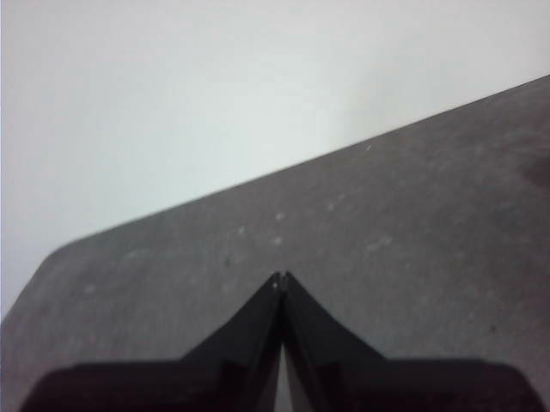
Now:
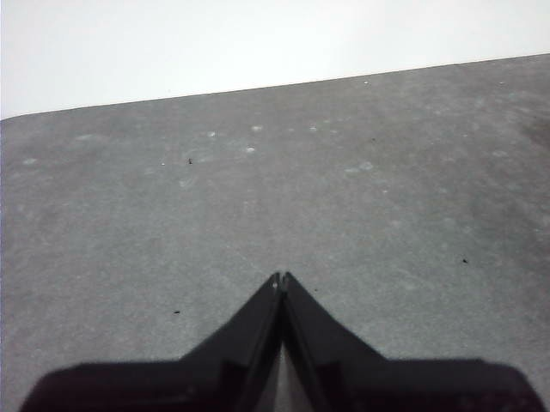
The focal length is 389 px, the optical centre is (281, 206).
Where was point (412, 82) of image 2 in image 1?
[413, 139]
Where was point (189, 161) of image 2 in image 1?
[226, 263]
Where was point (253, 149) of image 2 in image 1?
[281, 240]
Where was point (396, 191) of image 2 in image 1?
[418, 263]
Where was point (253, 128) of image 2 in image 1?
[276, 217]
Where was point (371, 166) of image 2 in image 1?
[390, 240]
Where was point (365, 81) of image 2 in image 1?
[369, 146]
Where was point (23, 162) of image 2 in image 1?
[84, 290]
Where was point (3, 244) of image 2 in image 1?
hidden
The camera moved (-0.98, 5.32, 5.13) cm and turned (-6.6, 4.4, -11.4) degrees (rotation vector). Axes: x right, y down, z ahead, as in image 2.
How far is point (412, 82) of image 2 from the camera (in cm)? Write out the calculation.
Same point in image 1: (413, 139)
Lens distortion: small
Corrected for the turn = (413, 139) rotated by (6.6, -4.4, 11.4) degrees = (398, 119)
Disparity in y = 119 − 82 = 37 px
Pixels from centre = 119 − 206 = -87 px
Depth = (focal length × move down − pixels from centre × move ahead) / disparity = (389 × 5.32 − (-87) × 5.13) / 37 = (2069.48 − (-446.31)) / 37 = 2515.79 / 37 = 68.0 cm
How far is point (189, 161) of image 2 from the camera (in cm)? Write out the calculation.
Same point in image 1: (226, 263)
Lens distortion: small
Corrected for the turn = (226, 263) rotated by (6.6, -4.4, 11.4) degrees = (190, 204)
Disparity in y = 204 − 161 = 43 px
Pixels from centre = 204 − 206 = -2 px
Depth = (focal length × move down − pixels from centre × move ahead) / disparity = (389 × 5.32 − (-2) × 5.13) / 43 = (2069.48 − (-10.26)) / 43 = 2079.74 / 43 = 48.4 cm
